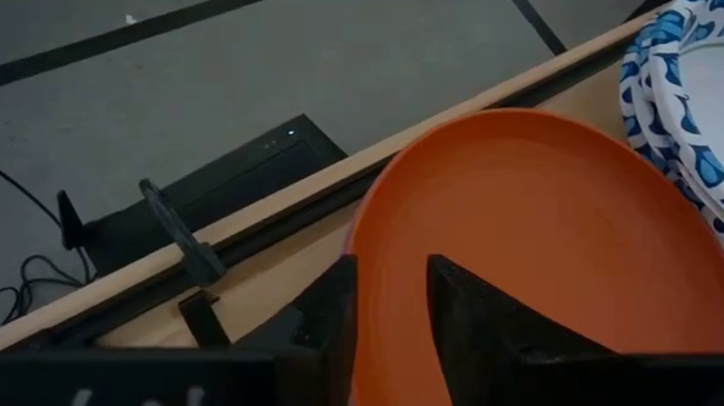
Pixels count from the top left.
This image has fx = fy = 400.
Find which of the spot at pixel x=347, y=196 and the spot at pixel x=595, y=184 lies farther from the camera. Of the spot at pixel x=347, y=196 and the spot at pixel x=595, y=184, the more remote from the camera is the spot at pixel x=347, y=196.
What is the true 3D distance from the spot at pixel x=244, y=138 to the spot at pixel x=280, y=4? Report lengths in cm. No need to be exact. The distance of the spot at pixel x=244, y=138 from the spot at pixel x=280, y=4 is about 56 cm.
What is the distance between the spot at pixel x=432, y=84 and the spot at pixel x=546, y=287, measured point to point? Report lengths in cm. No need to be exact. The 3D distance between the spot at pixel x=432, y=84 and the spot at pixel x=546, y=287 comes to 133 cm.
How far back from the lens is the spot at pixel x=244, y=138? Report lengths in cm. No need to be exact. From the viewpoint of this photo, the spot at pixel x=244, y=138 is 125 cm away.
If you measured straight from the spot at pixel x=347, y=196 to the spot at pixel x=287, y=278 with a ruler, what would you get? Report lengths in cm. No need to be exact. distance from the spot at pixel x=347, y=196 to the spot at pixel x=287, y=278 is roughly 9 cm
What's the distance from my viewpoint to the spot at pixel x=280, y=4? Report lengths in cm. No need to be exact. From where the picture was taken, the spot at pixel x=280, y=4 is about 144 cm away.
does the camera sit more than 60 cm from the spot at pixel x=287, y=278 no
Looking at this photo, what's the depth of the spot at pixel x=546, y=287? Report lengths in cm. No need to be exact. The range from the camera to the spot at pixel x=546, y=287 is 20 cm.
